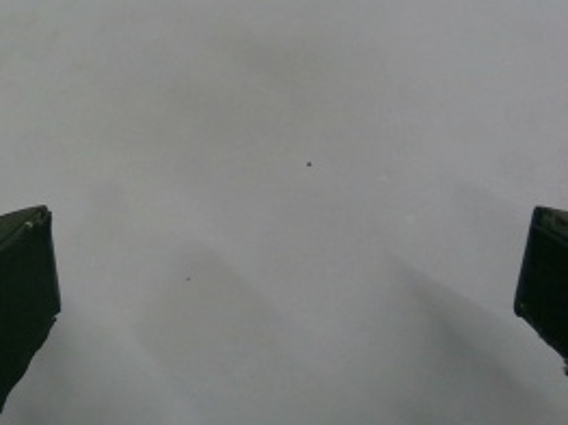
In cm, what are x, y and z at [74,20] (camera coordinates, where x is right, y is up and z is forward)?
(-7.3, 6.7, 15.4)

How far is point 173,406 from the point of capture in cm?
10.6

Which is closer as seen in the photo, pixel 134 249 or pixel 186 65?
pixel 134 249

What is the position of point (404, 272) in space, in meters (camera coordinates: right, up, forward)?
(0.030, -0.015, 0.122)

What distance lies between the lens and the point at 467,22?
0.523 ft

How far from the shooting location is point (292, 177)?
13.2 centimetres

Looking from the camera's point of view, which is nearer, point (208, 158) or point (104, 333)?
point (104, 333)

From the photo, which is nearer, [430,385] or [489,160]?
[430,385]

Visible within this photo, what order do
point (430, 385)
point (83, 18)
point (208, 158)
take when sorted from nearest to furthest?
1. point (430, 385)
2. point (208, 158)
3. point (83, 18)

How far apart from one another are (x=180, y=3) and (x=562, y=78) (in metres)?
0.13

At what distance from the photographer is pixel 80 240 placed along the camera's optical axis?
0.12 metres

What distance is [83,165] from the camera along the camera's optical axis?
13.1 centimetres

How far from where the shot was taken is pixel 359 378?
11.1 centimetres

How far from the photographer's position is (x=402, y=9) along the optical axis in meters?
0.16

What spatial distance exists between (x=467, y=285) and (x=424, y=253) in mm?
13

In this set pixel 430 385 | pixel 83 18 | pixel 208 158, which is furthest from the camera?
pixel 83 18

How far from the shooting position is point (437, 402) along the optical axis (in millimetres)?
110

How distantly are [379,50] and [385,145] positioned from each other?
3.6 centimetres

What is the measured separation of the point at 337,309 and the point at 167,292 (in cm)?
4.3

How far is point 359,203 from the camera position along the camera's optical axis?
0.426 ft

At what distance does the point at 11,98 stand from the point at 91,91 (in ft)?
0.08

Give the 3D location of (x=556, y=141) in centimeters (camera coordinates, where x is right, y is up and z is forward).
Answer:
(7.8, 2.1, 14.1)

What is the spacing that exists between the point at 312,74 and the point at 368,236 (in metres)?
0.06
